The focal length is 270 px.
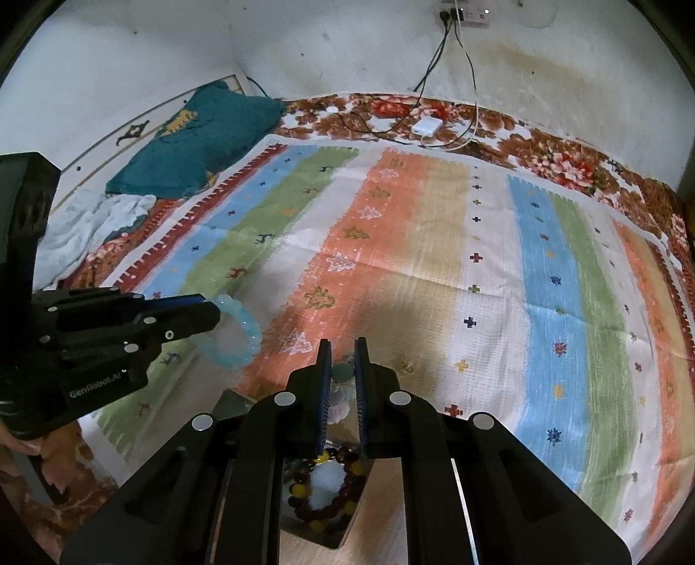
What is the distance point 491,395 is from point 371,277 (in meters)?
0.21

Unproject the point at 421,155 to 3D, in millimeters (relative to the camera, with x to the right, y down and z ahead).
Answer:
(188, -321, 592)

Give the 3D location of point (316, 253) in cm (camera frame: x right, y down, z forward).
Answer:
(-4.5, -4.8, 39.9)

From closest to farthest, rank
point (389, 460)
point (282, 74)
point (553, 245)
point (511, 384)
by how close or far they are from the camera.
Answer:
point (389, 460), point (511, 384), point (553, 245), point (282, 74)

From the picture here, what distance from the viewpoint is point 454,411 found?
23.3cm

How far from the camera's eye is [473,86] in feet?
2.14

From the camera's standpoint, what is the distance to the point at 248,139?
0.70 m

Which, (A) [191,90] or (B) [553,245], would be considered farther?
(A) [191,90]

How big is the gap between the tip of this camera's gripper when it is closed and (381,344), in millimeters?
175

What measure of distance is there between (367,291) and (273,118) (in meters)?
0.79

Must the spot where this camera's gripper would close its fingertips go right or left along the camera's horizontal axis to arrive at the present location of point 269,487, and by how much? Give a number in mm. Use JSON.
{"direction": "left", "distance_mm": 18}

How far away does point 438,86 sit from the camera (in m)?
0.71

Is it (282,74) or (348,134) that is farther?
(282,74)

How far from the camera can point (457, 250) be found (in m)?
0.38

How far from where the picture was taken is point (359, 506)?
178mm

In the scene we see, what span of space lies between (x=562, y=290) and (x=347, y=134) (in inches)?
27.62

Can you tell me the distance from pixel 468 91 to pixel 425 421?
3.348 feet

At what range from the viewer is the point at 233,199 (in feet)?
1.75

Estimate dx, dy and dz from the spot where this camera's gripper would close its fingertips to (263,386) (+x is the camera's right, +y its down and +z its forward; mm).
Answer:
(-92, 74, 139)

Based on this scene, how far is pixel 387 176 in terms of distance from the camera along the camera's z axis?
53.5 centimetres

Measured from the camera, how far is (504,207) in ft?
1.48

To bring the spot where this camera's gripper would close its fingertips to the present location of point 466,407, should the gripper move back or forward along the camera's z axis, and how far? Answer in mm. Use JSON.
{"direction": "forward", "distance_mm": 106}

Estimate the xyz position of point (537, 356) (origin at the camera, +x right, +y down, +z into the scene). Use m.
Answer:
(0.234, 0.087, 0.258)

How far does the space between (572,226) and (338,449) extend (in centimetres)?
60.0

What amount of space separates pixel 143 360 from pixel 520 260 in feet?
1.51

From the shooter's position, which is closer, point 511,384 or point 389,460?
point 389,460

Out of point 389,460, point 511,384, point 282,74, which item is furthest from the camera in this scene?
point 282,74
